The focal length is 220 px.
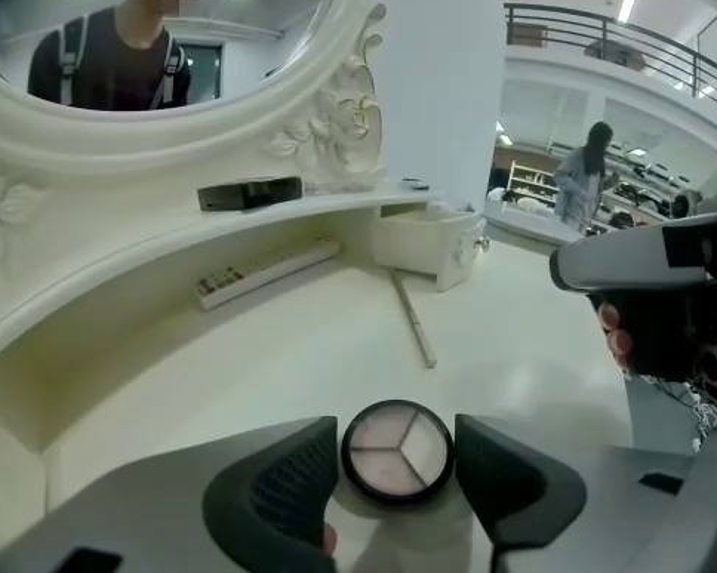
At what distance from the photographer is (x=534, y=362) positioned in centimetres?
13.5

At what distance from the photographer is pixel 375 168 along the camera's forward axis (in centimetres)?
39.8

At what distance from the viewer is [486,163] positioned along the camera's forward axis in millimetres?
1262

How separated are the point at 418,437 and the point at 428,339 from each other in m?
0.096

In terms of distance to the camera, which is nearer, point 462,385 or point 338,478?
point 338,478

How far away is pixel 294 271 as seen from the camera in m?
0.279

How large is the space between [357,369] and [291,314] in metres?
0.089

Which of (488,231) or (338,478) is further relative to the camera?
(488,231)

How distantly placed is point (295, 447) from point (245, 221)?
0.145m

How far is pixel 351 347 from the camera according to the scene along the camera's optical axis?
0.165 meters

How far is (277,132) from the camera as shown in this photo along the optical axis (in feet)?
0.826

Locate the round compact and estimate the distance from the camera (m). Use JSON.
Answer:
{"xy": [397, 453], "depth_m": 0.076}

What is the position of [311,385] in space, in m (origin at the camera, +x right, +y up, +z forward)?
(-0.031, -0.062, 0.135)

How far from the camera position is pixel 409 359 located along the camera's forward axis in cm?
15.0

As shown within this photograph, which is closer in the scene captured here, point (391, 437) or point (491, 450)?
point (491, 450)

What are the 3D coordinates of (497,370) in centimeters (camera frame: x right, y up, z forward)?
(9.7, -5.9, 13.3)

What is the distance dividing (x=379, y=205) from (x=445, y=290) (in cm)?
12.0

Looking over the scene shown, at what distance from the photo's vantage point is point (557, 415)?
3.66 inches
